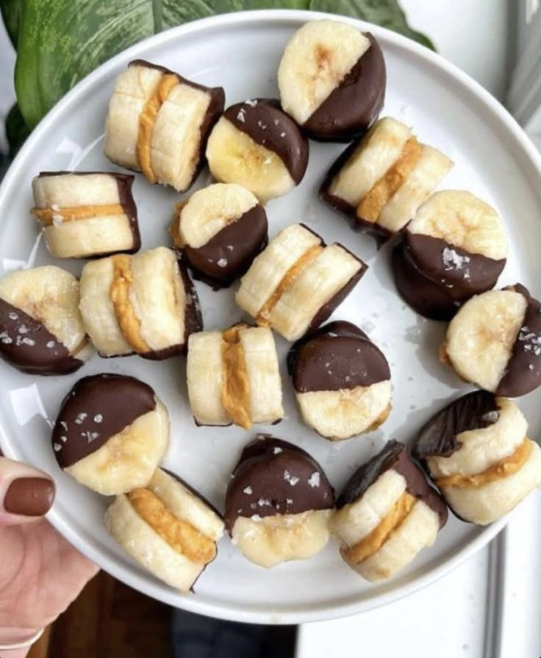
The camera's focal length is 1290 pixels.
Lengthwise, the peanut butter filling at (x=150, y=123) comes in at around 1.2 inches.
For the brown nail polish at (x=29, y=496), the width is 0.4 inches.
